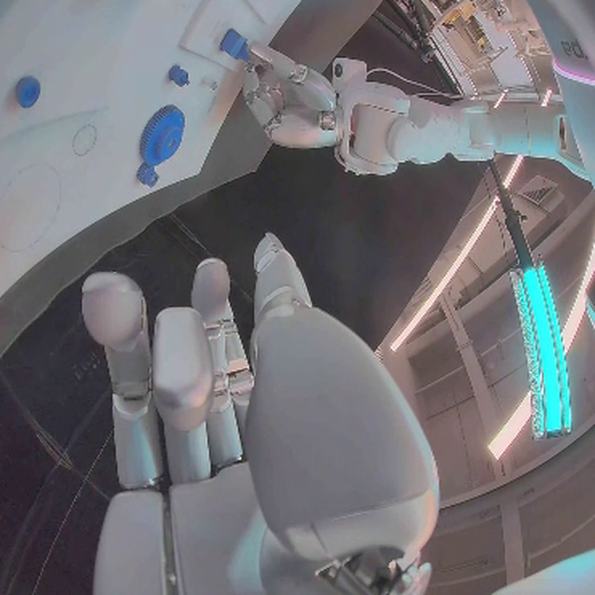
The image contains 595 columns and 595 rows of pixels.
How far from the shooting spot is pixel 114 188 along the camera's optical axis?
0.18 meters

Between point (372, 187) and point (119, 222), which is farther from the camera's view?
point (372, 187)

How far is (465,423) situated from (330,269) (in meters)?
2.46

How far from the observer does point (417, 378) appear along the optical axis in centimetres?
278.6

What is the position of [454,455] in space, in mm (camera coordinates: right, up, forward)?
(1919, -1441, 1926)

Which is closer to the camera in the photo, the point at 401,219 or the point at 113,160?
the point at 113,160

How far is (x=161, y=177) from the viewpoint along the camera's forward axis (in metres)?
0.27

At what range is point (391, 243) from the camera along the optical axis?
1.22 m

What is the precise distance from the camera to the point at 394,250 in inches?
48.61

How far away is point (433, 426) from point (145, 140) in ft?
10.67

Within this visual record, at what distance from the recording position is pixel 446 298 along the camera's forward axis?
102.10 inches

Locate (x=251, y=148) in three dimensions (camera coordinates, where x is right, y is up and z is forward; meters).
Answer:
(-0.125, 0.344, 0.566)

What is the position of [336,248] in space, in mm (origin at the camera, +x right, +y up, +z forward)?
(217, 218, 1185)

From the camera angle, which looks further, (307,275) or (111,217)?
(307,275)

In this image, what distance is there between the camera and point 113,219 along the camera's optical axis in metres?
0.21

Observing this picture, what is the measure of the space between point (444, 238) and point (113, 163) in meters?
1.61

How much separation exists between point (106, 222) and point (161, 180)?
10.2 cm

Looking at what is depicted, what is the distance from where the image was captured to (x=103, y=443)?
0.42 meters

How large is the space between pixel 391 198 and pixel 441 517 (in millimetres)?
1974

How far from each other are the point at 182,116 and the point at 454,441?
3.15 m

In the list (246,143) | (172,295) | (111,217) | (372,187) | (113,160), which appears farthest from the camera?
(372,187)

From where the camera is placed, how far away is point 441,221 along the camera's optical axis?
1231mm

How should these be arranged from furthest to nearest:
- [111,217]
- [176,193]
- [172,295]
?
[172,295] → [176,193] → [111,217]
